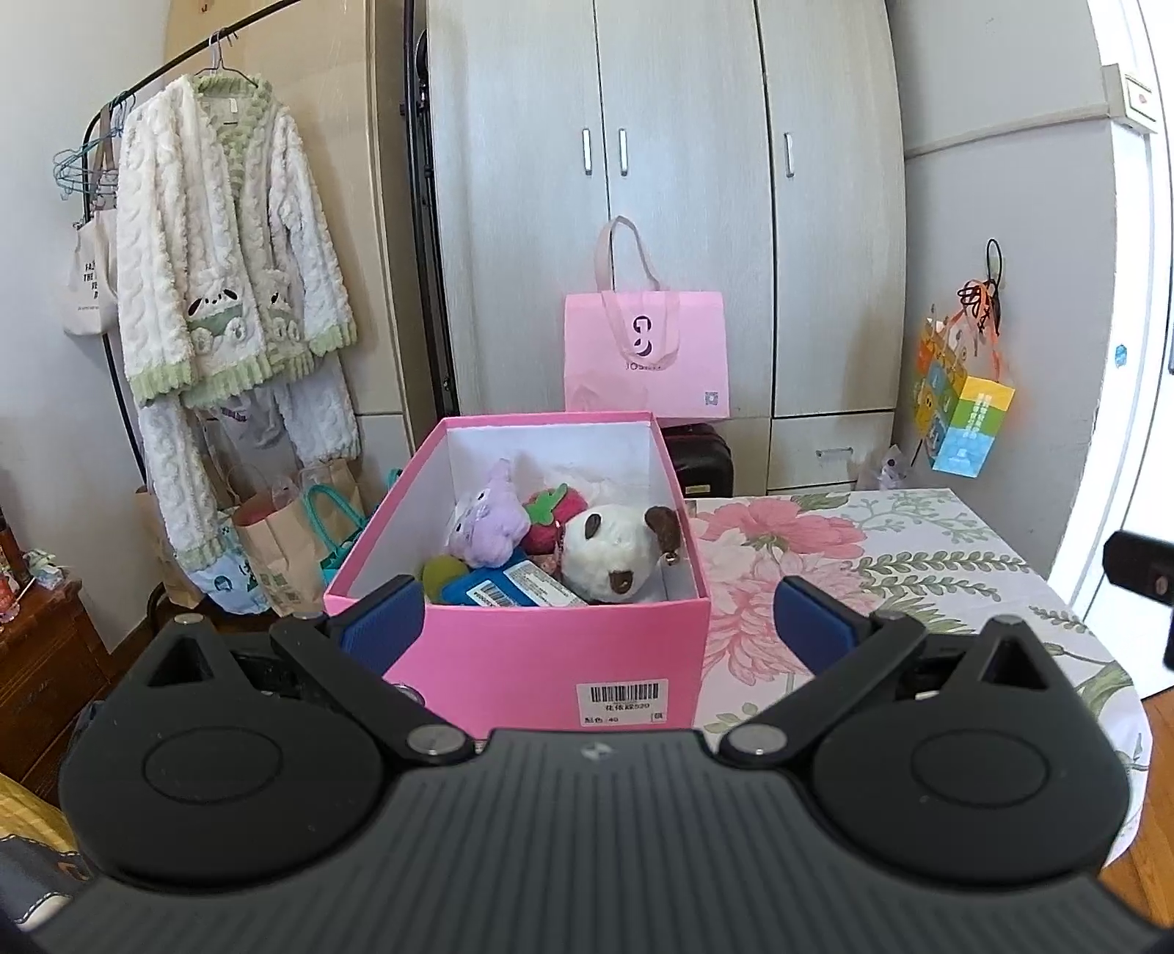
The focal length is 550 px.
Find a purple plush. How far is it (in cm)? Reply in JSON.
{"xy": [486, 531], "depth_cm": 39.2}
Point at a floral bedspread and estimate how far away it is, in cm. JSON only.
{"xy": [910, 551], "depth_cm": 45.4}
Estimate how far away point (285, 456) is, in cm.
127.6
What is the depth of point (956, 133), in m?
0.800
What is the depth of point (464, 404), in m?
1.179
